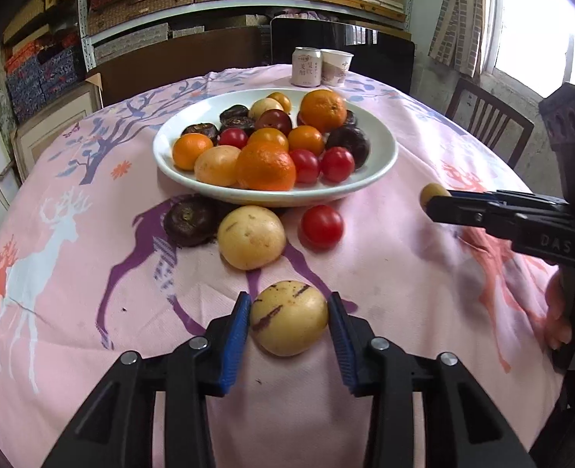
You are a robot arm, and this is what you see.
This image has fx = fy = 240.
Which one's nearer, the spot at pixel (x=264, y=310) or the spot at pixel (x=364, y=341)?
The spot at pixel (x=364, y=341)

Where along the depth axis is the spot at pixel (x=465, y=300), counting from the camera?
Approx. 5.2 in

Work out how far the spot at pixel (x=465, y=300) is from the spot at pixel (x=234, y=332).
Approx. 6.2 in

